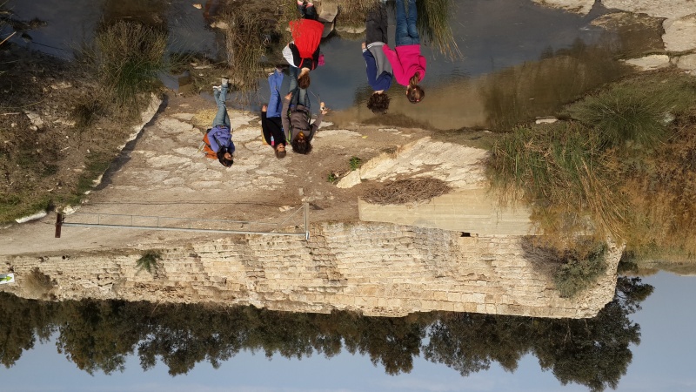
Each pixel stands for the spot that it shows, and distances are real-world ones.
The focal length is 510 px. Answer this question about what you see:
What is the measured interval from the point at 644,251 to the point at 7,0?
8179 mm

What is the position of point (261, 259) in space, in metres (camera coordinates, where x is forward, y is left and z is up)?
(8.87, 1.49, -1.09)

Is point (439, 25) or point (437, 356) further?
point (437, 356)

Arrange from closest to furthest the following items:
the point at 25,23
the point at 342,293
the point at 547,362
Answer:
the point at 25,23, the point at 342,293, the point at 547,362

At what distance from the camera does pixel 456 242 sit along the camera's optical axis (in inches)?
300

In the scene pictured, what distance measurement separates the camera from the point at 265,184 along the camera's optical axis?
719 centimetres

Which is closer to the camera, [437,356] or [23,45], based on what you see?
[23,45]

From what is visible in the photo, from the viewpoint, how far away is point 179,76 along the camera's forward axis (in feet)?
19.0

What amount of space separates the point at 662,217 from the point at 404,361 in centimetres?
685

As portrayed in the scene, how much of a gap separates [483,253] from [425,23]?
356 cm

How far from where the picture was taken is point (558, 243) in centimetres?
694

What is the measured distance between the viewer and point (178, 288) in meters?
9.86

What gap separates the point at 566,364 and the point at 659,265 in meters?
3.12

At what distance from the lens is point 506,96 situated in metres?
5.80

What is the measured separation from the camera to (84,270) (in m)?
10.3

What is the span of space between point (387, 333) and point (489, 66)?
7278 mm

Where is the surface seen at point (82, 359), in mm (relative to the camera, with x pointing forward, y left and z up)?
(11570, 5983, -3672)

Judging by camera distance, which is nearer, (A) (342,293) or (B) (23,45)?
(B) (23,45)

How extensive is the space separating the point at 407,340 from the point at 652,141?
23.7 ft

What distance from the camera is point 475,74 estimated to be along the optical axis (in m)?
5.72

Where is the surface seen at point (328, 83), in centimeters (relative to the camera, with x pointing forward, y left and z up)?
(591, 22, 129)

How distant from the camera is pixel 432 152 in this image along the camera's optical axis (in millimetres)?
6266

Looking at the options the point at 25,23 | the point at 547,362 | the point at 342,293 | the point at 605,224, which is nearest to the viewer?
the point at 25,23
